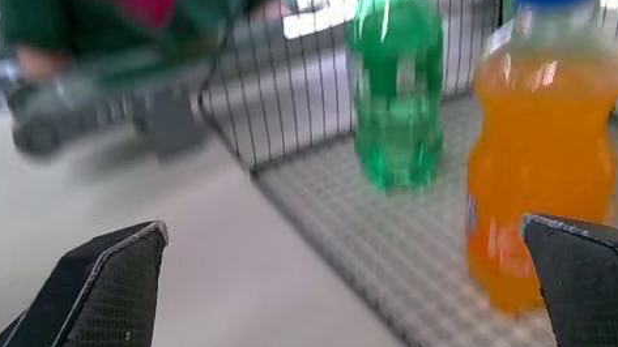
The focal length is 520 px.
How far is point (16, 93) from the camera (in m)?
0.423
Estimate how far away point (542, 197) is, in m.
0.226
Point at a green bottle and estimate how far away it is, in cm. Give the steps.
Pixel: (397, 67)
Edge pixels: (346, 61), (442, 61)
Apparent size = 442 - 346 = 96 px
Physical size ≈ 6.4 cm
Depth = focal length × physical size / apparent size = 520 × 6.4 / 96 = 34.7 cm
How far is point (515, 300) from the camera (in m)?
0.263
